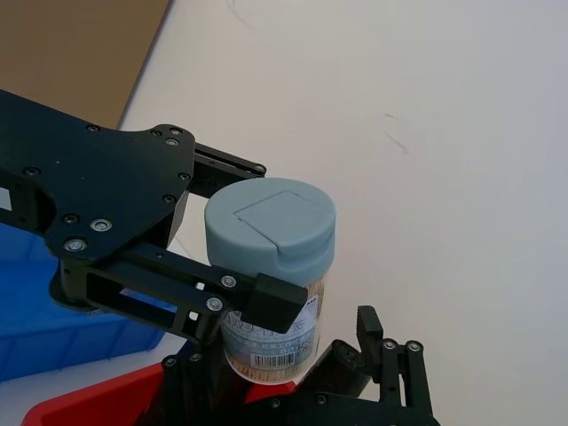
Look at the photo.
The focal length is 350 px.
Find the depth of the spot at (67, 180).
Roughly 0.132 metres

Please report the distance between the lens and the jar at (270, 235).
Roughly 0.114 metres

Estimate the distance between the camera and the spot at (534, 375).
Roughly 0.332 metres

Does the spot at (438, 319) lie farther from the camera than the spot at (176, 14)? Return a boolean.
False

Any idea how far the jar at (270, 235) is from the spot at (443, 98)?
Roughly 0.365 metres

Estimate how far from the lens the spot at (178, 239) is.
Roughly 0.637 metres

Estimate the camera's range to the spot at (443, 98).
Roughly 0.395 metres

